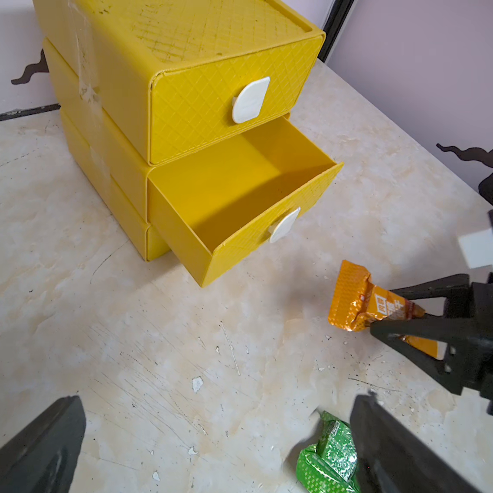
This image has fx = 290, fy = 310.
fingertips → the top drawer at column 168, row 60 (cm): 19.3
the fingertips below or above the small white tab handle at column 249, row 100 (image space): below
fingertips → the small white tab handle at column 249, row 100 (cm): 22.3
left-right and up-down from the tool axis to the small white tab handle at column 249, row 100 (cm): right by 3.2 / up by 8.2
